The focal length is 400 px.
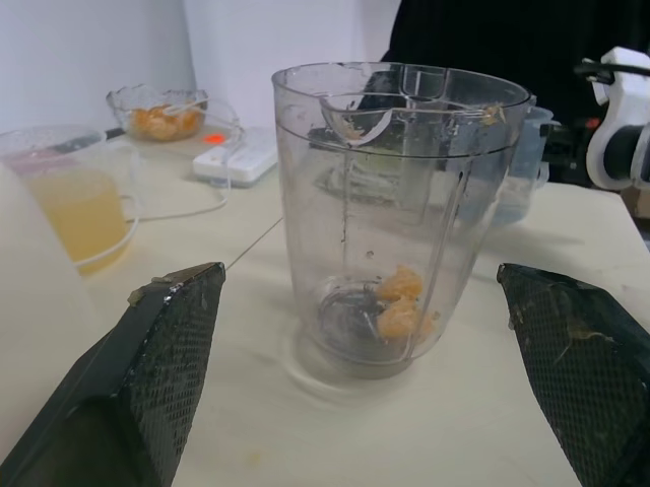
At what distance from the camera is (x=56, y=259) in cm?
18.9

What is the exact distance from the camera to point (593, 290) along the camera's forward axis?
7.4cm

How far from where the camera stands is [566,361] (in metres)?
0.07

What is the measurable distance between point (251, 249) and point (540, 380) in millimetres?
331

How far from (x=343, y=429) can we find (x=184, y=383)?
0.18 m

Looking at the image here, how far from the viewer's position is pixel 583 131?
1.065 ft

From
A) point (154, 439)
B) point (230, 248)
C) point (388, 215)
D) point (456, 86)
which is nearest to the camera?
point (154, 439)

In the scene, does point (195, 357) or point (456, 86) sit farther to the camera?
point (456, 86)

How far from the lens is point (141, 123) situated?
60.7 cm

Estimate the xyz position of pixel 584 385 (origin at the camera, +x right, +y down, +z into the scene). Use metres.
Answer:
(0.044, 0.024, 0.067)

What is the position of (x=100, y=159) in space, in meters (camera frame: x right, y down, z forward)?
(-0.193, -0.075, 0.343)

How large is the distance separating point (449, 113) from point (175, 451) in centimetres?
13.5

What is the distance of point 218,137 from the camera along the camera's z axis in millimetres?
671

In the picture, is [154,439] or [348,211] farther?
[348,211]

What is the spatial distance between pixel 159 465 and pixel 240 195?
44.1 cm

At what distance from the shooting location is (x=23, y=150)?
13.07 inches

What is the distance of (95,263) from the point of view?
0.35 metres

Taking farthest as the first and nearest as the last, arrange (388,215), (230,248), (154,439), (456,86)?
(230,248) → (456,86) → (388,215) → (154,439)

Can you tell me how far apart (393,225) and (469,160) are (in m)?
0.04

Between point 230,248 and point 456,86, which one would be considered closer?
point 456,86

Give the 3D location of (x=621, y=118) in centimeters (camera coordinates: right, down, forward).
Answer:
(23.0, -9.9, 30.6)

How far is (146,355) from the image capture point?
0.06 metres

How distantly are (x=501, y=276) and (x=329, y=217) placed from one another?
0.330ft
